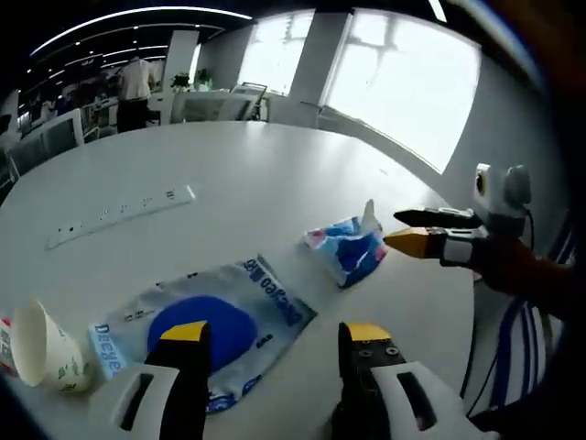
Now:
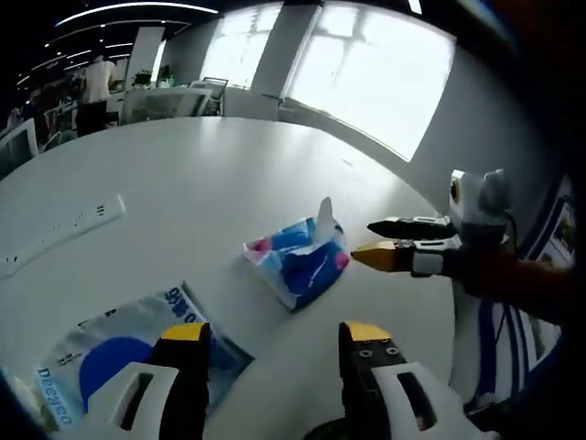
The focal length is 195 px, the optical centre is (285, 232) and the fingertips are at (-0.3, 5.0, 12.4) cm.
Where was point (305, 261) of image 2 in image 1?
[354, 248]
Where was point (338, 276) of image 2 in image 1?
[377, 265]
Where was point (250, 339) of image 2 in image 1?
[313, 302]
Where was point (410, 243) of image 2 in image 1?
[442, 230]
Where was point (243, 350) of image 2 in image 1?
[309, 307]
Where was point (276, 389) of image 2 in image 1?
[331, 346]
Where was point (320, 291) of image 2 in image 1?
[364, 275]
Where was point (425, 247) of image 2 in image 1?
[456, 234]
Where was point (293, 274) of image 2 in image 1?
[345, 257]
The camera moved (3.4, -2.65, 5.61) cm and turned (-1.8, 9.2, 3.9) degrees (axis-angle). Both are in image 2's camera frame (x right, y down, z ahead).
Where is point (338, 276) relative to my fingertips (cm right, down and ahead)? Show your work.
Same point in image 1: (377, 265)
Lens distortion: small
With the camera's turn undone = (377, 265) rotated by (1.8, -9.2, -3.9) degrees = (343, 252)
Parallax in y = 252 - 276 = -24 px
Pixels from centre = 252 - 232 = 20 px
Depth = (focal length × move down - pixels from centre × move ahead) / parallax = (195 × (-2.65) - 20 × 5.61) / (-24) = (-516.75 - 112.2) / (-24) = -628.95 / (-24) = 26.2 cm
Right of the camera ≈ 7.4 cm
Down from the camera ≈ 6.2 cm
Offset = (right, down, depth) - fingertips = (7.4, 6.2, 26.2) - (-0.3, 5.0, 12.4) = (7.7, 1.2, 13.8) cm
Between the fingers? no
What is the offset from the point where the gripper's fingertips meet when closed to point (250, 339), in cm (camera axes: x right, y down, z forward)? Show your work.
Same point in image 1: (313, 302)
Lens distortion: too large to triangulate
Estimated depth ≈ 17.1 cm
Right of the camera ≈ -3.5 cm
Down from the camera ≈ 10.7 cm
Offset = (right, down, depth) - fingertips = (-3.5, 10.7, 17.1) - (-0.3, 5.0, 12.4) = (-3.2, 5.7, 4.7) cm
Between the fingers? no
